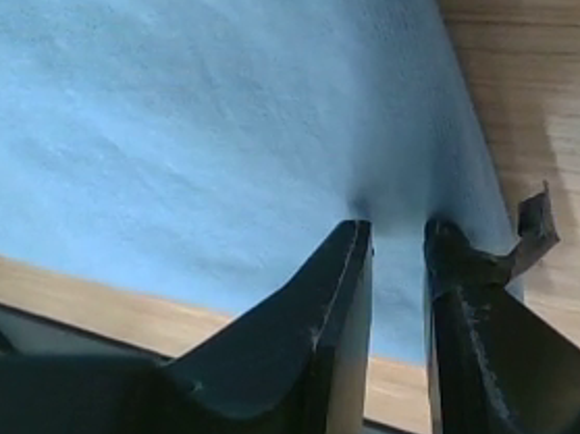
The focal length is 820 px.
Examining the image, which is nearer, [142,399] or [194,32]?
[142,399]

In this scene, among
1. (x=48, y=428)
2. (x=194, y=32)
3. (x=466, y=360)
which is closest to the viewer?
(x=48, y=428)

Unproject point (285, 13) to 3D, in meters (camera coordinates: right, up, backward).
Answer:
(-0.001, 0.032, -0.125)

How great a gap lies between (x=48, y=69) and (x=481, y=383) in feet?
0.395

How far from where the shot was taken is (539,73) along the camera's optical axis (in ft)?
0.407

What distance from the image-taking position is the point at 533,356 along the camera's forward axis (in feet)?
0.277

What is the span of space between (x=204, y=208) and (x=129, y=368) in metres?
0.149

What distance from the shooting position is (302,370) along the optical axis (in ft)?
0.268

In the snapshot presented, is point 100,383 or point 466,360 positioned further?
point 466,360

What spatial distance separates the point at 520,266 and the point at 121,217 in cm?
9.9

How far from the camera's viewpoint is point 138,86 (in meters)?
0.159

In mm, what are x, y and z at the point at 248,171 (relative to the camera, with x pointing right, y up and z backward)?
(-8, 9, -165)

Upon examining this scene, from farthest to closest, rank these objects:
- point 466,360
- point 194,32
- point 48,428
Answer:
point 194,32 → point 466,360 → point 48,428

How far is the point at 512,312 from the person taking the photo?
0.098 metres

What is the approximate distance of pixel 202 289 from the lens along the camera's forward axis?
21.8 cm

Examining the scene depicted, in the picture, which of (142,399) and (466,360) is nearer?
(142,399)

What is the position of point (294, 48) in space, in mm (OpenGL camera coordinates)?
(1, 27, -131)

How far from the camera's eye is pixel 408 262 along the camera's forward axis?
0.535 ft

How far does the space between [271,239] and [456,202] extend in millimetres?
52

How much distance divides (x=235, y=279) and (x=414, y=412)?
0.369ft

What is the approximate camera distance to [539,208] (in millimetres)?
150

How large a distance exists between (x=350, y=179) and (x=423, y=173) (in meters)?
0.016

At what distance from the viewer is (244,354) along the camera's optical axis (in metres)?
0.087
